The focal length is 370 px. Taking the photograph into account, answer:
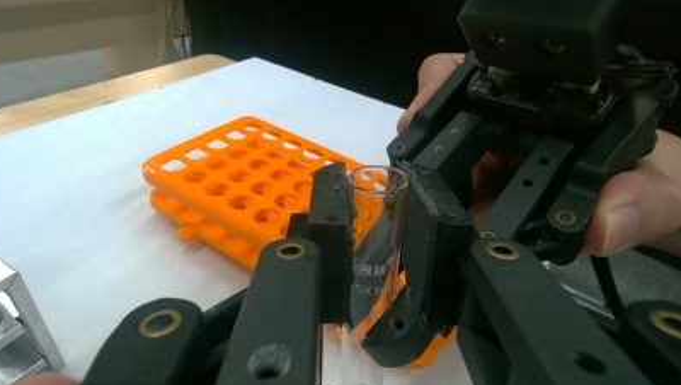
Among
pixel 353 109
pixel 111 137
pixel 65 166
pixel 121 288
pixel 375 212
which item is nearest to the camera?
pixel 375 212

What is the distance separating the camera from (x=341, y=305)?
84 millimetres

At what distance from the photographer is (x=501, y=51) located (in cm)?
13.6

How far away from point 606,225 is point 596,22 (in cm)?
5.8

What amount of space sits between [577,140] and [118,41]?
1.870 metres

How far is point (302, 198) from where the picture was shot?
0.875ft

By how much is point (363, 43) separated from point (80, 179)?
101.8cm

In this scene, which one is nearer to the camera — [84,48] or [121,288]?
[121,288]

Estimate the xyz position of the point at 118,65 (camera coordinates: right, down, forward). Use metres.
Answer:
(-1.200, -0.685, 1.957)

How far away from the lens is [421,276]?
8.4 centimetres

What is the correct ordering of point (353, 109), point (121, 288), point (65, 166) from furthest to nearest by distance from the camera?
point (353, 109), point (65, 166), point (121, 288)

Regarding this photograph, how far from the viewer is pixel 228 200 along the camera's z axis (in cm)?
25.4

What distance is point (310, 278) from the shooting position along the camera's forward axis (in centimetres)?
6.6

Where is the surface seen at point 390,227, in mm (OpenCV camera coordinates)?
(13, 9, 94)

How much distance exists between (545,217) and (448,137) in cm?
4.9

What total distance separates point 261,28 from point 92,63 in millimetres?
1358

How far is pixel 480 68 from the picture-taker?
15.5 centimetres

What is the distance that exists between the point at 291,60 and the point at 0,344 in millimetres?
1322

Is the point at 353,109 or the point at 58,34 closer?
the point at 353,109

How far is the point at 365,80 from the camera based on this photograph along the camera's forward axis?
4.013 feet

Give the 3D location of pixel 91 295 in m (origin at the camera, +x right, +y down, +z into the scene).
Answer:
(-0.160, 0.066, 0.234)

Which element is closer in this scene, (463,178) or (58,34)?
(463,178)

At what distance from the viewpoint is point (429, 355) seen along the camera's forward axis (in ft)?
0.694
